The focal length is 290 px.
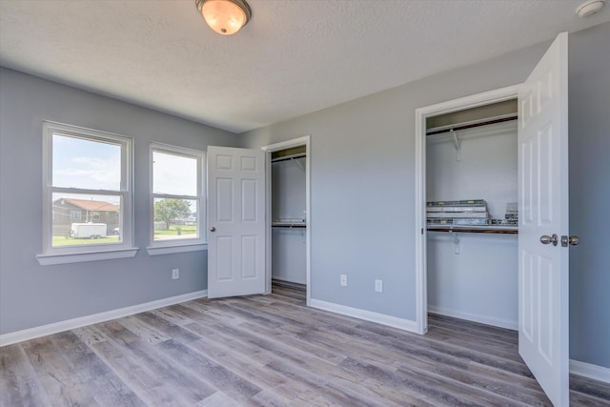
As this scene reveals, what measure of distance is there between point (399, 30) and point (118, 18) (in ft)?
6.14

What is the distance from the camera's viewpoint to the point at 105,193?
10.4 ft

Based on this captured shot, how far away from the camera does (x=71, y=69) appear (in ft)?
8.34

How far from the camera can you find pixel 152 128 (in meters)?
3.56

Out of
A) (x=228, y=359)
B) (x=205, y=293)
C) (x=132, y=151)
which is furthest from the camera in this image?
(x=205, y=293)

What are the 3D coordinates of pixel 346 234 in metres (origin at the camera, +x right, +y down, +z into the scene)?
(0.46, 0.35, 3.25)

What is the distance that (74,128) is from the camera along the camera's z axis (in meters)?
2.93

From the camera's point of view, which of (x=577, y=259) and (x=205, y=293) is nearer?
(x=577, y=259)

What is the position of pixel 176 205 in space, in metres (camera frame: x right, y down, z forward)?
(-1.69, 0.03, 3.83)

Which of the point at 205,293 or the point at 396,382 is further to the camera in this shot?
the point at 205,293

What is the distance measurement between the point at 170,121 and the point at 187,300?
233 cm

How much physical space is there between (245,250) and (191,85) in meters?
2.16

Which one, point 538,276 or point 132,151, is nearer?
point 538,276

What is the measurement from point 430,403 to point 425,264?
1.27 metres

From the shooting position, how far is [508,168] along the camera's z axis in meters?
2.89

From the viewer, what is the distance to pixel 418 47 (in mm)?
2211

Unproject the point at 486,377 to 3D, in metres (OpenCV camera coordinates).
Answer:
(1.21, 1.17, 1.94)

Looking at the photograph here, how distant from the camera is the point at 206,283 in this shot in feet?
13.3

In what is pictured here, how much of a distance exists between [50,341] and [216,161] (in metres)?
2.46

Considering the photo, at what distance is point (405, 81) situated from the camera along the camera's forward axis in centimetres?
278

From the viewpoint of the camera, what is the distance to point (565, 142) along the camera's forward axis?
5.08 ft

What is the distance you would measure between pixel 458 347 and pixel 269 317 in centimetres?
181

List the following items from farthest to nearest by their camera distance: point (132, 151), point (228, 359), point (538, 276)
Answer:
point (132, 151) → point (228, 359) → point (538, 276)
